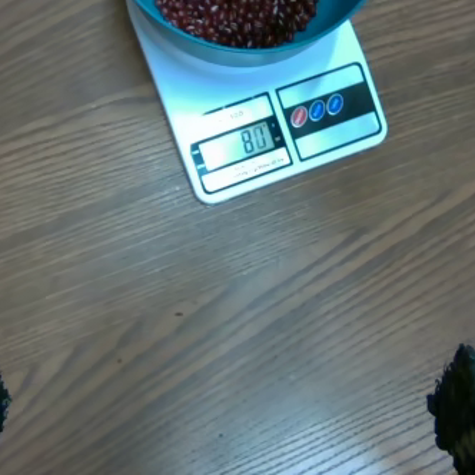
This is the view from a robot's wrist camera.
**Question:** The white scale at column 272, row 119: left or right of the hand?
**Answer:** right

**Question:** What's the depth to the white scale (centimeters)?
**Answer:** 33.7cm

